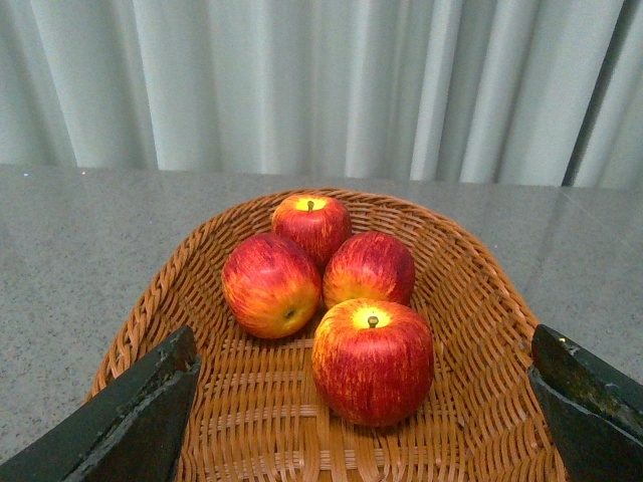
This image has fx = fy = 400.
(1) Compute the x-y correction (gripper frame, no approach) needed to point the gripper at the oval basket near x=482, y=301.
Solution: right: 102 millimeters; down: 105 millimeters
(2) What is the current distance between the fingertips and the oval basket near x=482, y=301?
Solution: 204 millimeters
